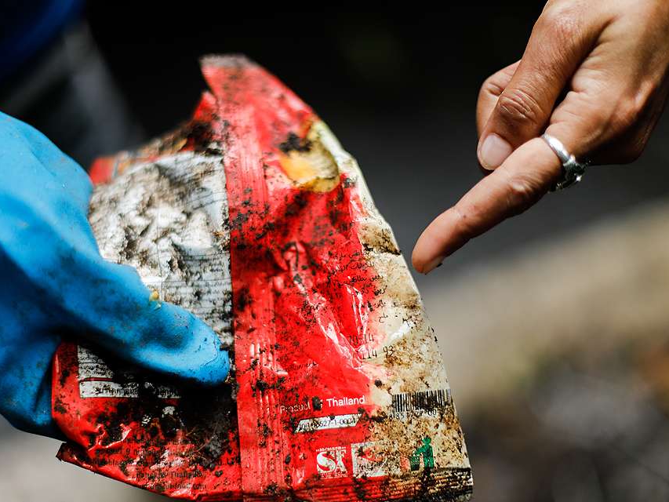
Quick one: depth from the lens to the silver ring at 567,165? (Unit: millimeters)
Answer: approximately 223 mm
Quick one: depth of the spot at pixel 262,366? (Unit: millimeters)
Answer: approximately 241 mm
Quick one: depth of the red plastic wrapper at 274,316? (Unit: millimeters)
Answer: approximately 250 mm
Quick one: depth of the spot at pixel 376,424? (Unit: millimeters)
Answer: approximately 231 mm
